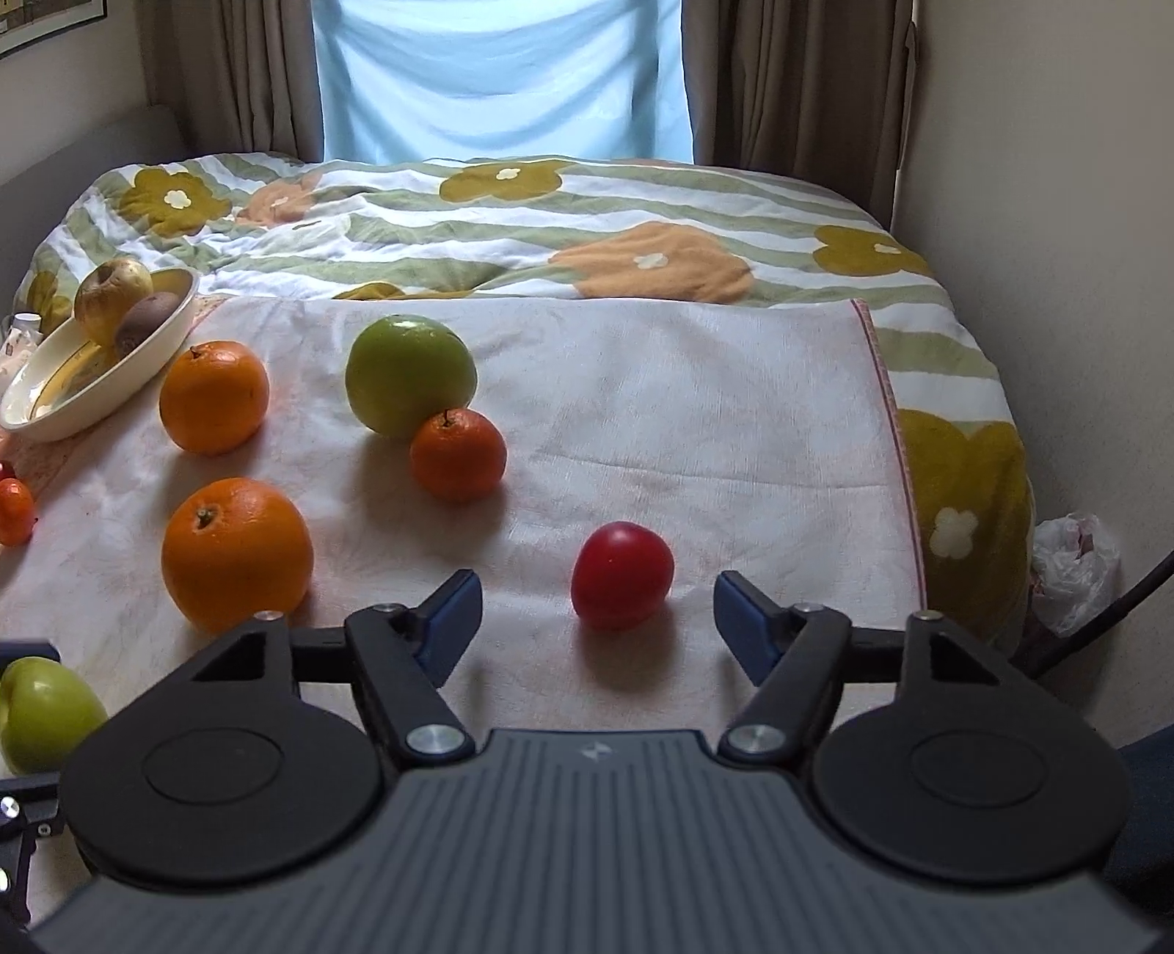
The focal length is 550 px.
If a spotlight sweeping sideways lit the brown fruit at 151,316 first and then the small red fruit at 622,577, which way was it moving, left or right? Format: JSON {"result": "right"}
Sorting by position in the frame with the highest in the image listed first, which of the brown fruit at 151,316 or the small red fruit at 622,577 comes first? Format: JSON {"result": "the brown fruit"}
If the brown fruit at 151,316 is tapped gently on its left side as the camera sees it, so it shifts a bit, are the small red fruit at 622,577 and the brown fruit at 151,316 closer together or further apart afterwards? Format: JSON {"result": "closer together"}
